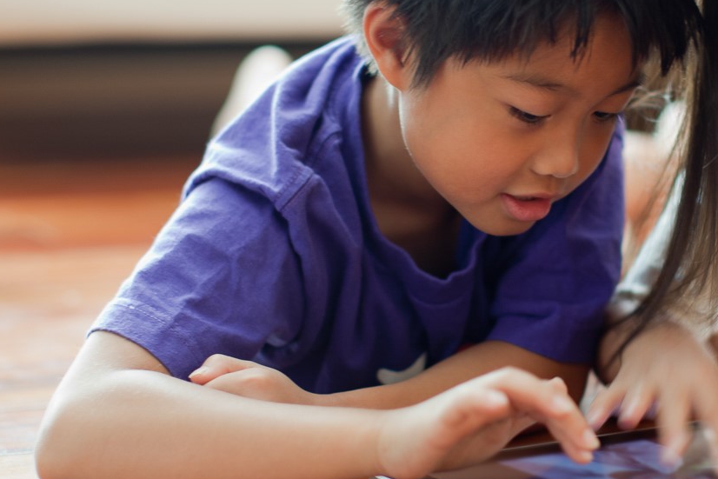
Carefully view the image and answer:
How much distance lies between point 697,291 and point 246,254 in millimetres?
275

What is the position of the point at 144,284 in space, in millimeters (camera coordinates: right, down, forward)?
(-112, 24, 825)

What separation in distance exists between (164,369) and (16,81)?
213cm

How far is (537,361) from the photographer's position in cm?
92

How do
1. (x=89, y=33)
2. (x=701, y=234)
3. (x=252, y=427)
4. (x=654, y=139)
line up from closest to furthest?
(x=252, y=427), (x=701, y=234), (x=654, y=139), (x=89, y=33)

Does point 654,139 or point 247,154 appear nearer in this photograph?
point 247,154

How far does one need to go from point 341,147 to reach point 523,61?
160 mm

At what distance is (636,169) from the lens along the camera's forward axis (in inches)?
53.1

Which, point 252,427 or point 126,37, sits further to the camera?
point 126,37

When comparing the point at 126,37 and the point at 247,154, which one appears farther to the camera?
the point at 126,37

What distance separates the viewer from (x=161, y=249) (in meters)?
0.84

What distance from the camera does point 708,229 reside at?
35.7 inches

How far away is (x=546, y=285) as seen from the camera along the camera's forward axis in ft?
3.03

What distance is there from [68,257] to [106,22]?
0.50 meters

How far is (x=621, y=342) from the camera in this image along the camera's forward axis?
3.00ft

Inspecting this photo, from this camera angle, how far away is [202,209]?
86 centimetres

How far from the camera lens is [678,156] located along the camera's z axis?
37.6 inches

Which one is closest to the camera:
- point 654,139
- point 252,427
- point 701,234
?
point 252,427

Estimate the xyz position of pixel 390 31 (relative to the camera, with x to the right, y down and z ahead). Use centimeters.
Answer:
(2, -12, 85)

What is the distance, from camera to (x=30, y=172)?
6.93 ft

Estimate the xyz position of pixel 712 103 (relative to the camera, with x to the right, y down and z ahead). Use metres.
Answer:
(0.21, -0.08, 0.89)

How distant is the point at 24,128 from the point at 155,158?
464 mm

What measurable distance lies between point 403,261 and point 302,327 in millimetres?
73
